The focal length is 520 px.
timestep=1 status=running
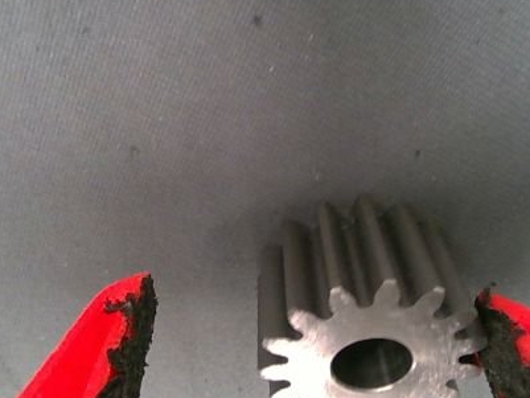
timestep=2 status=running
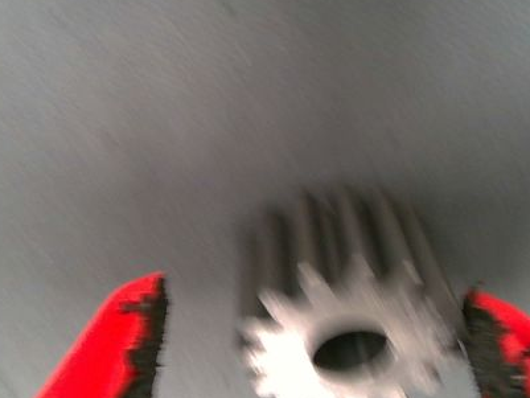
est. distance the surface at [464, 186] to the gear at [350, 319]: 4.3 cm
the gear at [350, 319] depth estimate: 8.6 cm
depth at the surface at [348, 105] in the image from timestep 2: 9.8 cm
